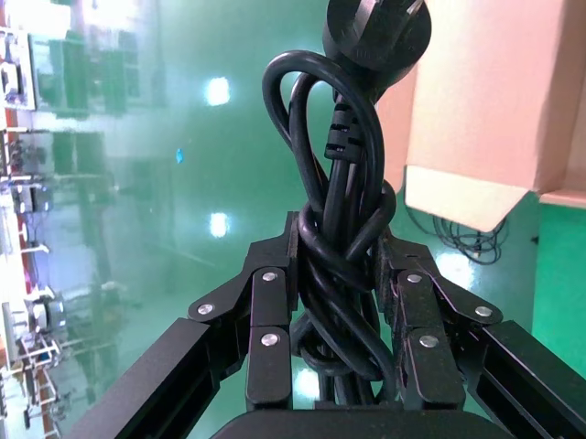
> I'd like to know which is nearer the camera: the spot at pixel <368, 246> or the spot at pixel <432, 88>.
the spot at pixel <368, 246>
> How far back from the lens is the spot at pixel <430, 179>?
about 38.6 centimetres
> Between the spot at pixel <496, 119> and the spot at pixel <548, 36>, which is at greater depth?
the spot at pixel <496, 119>
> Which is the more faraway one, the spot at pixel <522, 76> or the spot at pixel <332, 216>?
the spot at pixel <522, 76>
